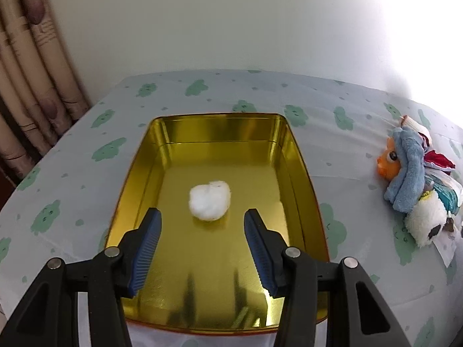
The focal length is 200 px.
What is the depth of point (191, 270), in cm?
17.5
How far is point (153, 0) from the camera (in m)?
0.37
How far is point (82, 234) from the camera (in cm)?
20.4
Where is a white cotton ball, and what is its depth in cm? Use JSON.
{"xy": [210, 201], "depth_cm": 19.0}
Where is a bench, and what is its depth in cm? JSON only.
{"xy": [239, 88], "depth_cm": 40.0}
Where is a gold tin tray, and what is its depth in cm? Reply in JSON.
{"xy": [139, 181], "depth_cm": 22.0}
